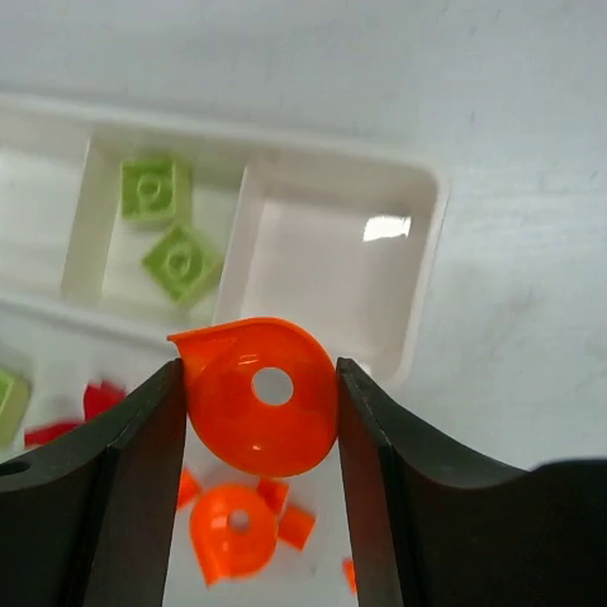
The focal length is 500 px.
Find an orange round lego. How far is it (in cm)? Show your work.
Pixel: (260, 418)
Edges: (244, 320), (278, 478)
Apparent span = √((278 − 244)² + (478 − 320)²) = 162 px
Real span ≈ 4.6 cm
Distance = focal length × real span / apparent span = 500 × 4.6 / 162 = 14.2 cm
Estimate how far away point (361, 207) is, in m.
0.256
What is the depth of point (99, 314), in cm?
22.6
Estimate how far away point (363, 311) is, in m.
0.257
